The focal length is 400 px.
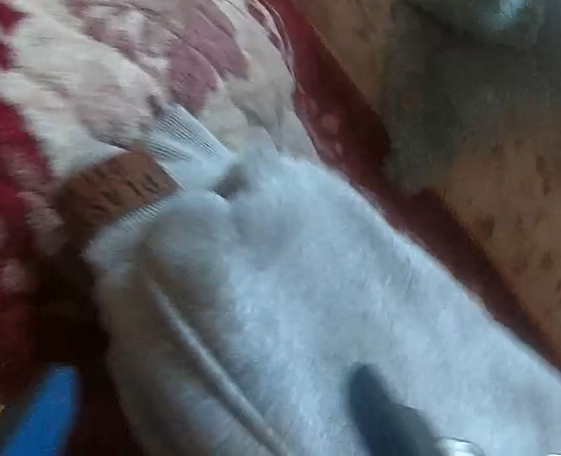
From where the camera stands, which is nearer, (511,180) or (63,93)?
(63,93)

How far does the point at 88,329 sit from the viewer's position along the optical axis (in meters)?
0.154

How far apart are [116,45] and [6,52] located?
73 mm

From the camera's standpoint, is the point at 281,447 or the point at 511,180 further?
the point at 511,180

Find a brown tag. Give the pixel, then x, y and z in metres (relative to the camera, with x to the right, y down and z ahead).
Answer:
(118, 191), at (-0.061, -0.015, 0.144)

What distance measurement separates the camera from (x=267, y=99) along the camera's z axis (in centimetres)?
35.9

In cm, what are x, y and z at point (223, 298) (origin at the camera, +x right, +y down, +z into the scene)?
(-1.6, 2.0, 11.4)

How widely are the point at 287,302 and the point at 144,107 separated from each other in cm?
15.6

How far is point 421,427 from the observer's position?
74 millimetres

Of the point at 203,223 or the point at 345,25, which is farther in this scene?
the point at 345,25

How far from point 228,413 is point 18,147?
0.143 m

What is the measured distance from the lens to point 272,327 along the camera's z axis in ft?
0.399

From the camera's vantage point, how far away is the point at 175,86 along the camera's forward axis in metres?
0.247

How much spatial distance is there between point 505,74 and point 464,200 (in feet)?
0.588

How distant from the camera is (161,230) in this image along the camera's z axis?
121 mm

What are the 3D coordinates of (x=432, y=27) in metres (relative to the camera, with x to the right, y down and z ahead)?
(0.213, -0.269, 0.464)

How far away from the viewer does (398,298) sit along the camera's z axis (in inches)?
6.86

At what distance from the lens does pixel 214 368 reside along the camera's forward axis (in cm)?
10.7
